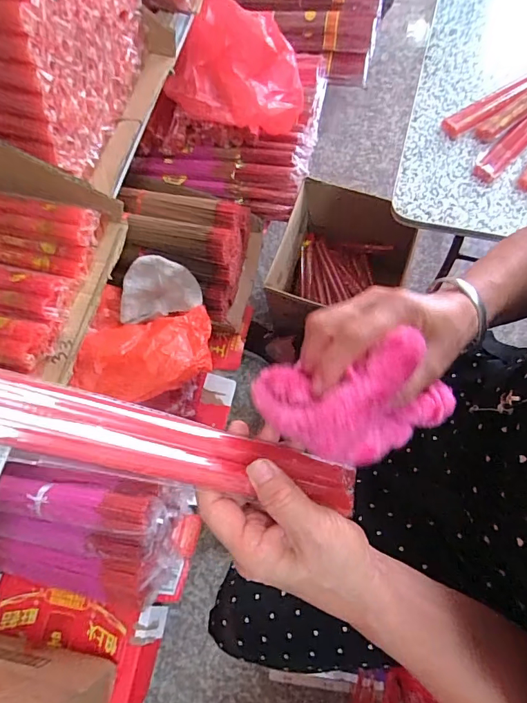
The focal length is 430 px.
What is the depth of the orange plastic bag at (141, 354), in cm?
86.4
